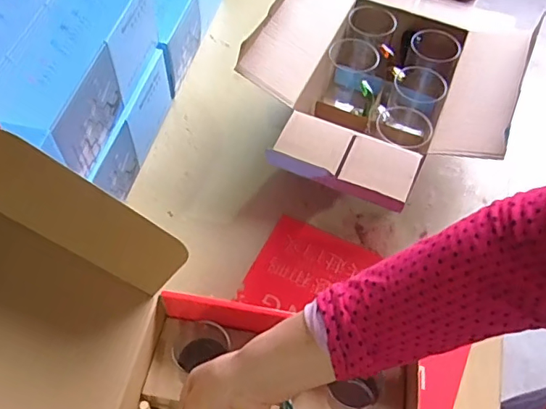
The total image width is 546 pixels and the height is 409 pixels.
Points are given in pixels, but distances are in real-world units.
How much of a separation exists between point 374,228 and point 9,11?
1.776ft

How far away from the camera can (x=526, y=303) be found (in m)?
0.333

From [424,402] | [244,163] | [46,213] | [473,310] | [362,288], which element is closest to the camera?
[473,310]

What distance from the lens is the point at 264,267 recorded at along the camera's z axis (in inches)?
27.38

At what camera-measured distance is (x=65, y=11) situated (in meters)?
0.640

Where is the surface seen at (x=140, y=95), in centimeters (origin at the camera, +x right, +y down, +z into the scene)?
(-18.5, -15.3, 72.8)

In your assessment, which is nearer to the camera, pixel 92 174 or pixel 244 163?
pixel 92 174

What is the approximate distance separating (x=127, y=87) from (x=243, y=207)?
0.226 metres

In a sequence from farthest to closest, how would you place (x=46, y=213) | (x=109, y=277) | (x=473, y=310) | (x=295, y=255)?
(x=295, y=255) > (x=109, y=277) > (x=46, y=213) > (x=473, y=310)

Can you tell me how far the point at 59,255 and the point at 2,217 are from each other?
60 millimetres

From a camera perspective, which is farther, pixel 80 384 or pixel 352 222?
pixel 352 222

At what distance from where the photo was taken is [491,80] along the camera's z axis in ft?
2.351

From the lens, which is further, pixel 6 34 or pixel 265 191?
pixel 265 191

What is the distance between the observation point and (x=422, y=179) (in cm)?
78.4

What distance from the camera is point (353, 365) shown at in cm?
38.6

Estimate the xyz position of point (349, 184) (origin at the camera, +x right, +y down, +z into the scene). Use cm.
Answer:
(9.3, -2.3, 61.6)

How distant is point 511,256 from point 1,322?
1.331 feet

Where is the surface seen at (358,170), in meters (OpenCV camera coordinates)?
(0.111, -0.044, 0.666)

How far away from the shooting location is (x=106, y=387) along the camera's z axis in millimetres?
488

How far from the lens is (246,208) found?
0.746 m

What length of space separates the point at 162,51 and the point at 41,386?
1.680ft

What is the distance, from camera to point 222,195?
77.6 centimetres

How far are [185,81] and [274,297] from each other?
42.3cm
